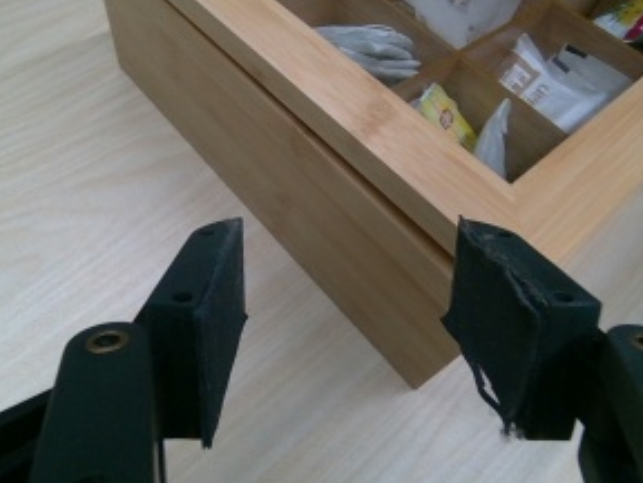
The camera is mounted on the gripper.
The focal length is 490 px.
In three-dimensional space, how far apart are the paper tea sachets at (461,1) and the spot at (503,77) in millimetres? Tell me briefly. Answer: Somewhere around 52 mm.
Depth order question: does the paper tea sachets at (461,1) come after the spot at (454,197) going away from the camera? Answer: yes
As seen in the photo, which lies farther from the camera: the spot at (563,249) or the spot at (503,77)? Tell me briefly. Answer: The spot at (503,77) sits farther back.
